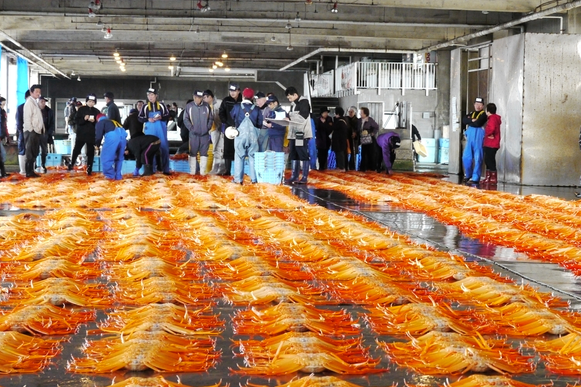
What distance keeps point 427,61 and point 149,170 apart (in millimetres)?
15476

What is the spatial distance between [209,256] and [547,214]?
514cm

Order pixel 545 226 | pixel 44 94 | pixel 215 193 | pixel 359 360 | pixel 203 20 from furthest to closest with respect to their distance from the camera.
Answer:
pixel 44 94, pixel 203 20, pixel 215 193, pixel 545 226, pixel 359 360

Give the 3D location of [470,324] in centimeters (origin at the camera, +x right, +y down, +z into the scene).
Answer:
(94, 69, 469)

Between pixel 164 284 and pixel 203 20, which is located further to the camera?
pixel 203 20

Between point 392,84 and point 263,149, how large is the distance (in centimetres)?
1879

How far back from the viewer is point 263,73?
1781 inches

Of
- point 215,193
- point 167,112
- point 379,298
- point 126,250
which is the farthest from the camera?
point 167,112

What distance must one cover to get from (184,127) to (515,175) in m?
7.13

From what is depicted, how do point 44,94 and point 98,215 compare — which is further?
point 44,94

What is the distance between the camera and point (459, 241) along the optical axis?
8.29 metres

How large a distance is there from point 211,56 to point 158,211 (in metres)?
28.7

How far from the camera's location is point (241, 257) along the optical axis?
664 cm

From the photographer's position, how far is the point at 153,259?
21.1 ft

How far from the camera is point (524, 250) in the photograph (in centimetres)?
778

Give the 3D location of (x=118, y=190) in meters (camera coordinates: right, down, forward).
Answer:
(-2.57, -0.04, 13.45)

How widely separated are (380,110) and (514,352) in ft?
97.1

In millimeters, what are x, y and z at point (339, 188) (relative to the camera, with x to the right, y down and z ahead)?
(830, -81, 15124)

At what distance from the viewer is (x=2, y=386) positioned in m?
3.51

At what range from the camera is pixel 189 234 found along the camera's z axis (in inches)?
324

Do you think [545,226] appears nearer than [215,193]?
Yes

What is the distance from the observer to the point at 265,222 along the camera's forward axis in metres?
9.07

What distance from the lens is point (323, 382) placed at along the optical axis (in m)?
3.40
